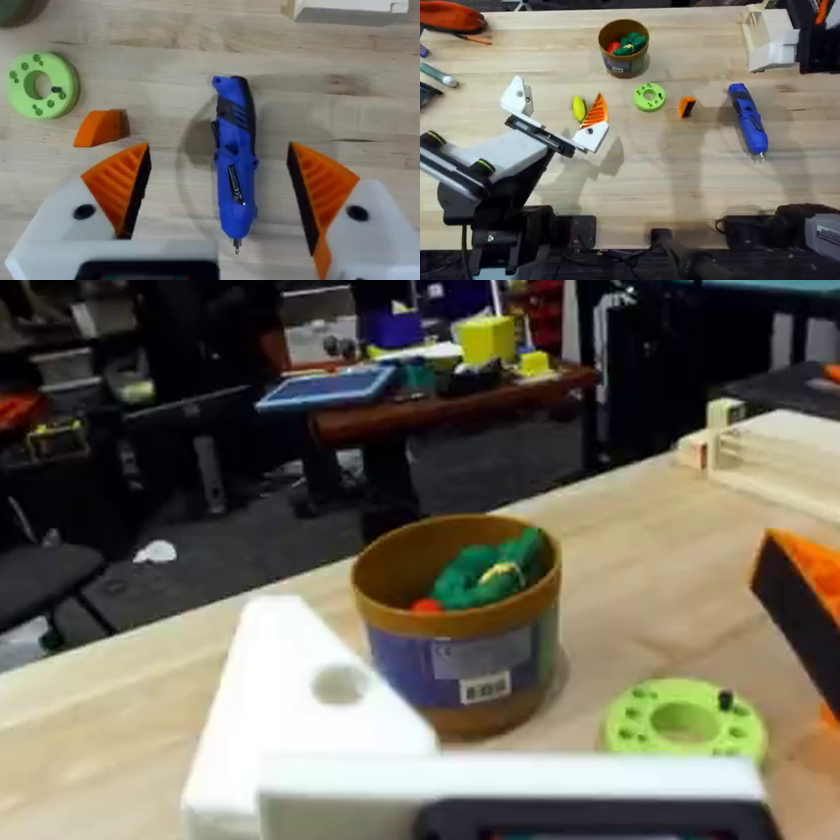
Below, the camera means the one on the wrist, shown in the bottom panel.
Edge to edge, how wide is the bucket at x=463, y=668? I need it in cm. 12.1 centimetres
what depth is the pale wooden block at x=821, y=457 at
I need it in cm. 68.5 centimetres
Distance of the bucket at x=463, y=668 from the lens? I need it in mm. 426 millimetres
